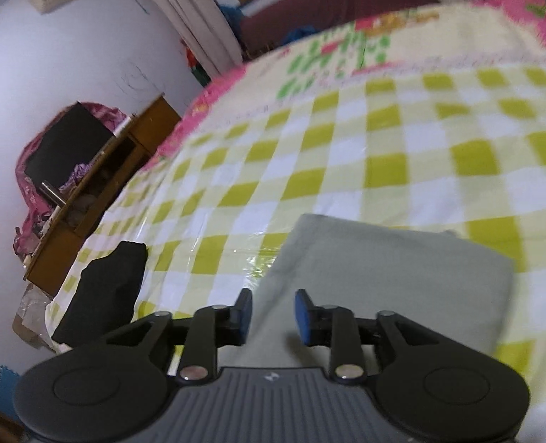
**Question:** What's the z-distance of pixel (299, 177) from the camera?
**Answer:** That's 35.5 cm.

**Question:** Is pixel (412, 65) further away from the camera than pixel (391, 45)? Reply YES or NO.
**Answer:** NO

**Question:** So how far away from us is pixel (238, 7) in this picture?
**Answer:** Maybe 167.2 cm.

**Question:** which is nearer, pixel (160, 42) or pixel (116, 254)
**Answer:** Pixel (116, 254), I think.

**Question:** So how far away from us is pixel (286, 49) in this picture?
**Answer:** It's roughly 94.8 cm from the lens.

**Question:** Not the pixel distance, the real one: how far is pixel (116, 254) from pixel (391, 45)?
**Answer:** About 78.2 cm, straight-line.

